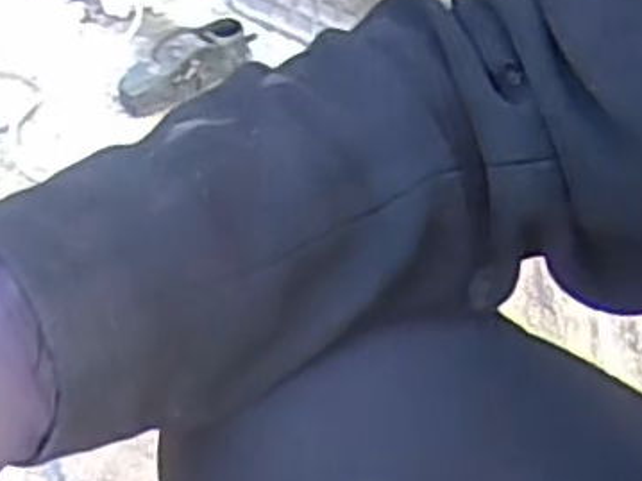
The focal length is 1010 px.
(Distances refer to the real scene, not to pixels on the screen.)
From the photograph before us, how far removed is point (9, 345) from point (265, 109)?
0.362 feet

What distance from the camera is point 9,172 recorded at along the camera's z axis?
3.138 feet

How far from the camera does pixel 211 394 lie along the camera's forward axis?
299 millimetres

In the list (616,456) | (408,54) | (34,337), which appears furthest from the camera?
(616,456)

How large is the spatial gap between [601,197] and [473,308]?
0.203ft

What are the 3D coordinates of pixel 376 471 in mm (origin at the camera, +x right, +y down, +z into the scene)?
(16, 71, 321)

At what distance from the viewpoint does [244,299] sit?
0.284 meters

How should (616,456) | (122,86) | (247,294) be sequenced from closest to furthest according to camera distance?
1. (247,294)
2. (616,456)
3. (122,86)

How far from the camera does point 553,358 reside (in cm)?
40.5

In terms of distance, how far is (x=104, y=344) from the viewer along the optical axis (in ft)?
0.825

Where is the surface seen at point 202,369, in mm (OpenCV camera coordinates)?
(-34, 37, 289)

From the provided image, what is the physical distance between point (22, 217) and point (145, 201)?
0.034 metres

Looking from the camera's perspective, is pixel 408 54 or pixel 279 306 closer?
pixel 279 306

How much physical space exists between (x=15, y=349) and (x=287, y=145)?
10.3 centimetres

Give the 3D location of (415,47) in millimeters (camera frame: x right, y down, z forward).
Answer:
(30, -62, 327)

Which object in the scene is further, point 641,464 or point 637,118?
point 641,464

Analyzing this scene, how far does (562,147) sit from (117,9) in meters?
0.887

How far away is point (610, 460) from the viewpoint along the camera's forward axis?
1.227 feet

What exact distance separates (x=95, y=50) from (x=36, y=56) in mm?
65

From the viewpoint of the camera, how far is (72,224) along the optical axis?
0.255m

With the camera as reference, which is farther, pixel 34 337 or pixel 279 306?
pixel 279 306

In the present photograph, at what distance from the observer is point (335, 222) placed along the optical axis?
0.299m

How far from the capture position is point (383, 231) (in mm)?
307
